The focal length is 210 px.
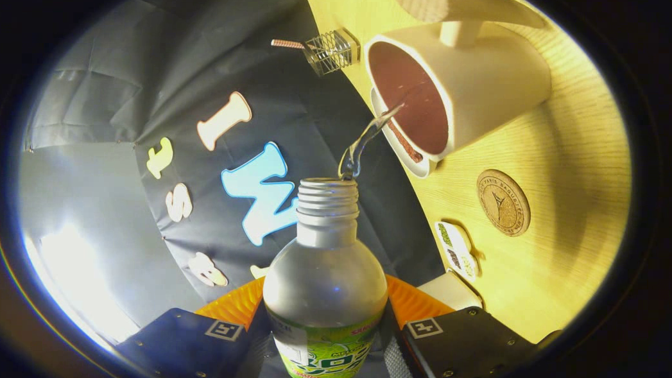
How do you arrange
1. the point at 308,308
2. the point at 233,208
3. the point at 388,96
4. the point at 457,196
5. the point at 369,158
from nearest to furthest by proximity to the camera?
1. the point at 308,308
2. the point at 388,96
3. the point at 457,196
4. the point at 369,158
5. the point at 233,208

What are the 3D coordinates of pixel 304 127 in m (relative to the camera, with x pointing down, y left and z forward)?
(-0.229, 0.100, 0.650)

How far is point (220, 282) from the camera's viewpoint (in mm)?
798

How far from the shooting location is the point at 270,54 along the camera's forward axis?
63.1 cm

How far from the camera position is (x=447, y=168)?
261 mm

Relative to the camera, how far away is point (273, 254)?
2.363ft

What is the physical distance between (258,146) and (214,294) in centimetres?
87.9

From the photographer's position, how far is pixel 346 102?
24.41 inches

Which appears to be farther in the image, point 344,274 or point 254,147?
point 254,147

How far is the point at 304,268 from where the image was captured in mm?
88

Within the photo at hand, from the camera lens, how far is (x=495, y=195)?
0.165m

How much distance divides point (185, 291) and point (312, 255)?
135.0 cm

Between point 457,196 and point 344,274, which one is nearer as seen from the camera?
point 344,274

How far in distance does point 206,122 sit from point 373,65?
2.812 feet

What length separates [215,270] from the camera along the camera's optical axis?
792mm

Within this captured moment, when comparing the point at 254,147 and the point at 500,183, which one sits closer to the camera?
the point at 500,183

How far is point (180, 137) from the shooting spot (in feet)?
2.449

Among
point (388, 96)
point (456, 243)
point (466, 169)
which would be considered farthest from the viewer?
point (456, 243)

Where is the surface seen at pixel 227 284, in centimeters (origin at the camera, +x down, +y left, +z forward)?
(51.3, 49.9, 79.0)

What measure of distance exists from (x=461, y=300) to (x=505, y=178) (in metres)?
0.363

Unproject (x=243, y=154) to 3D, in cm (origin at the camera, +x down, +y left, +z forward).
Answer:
(-14.4, 33.1, 69.8)

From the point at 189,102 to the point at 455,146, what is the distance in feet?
3.433

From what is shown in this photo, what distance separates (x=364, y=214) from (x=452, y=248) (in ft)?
1.105
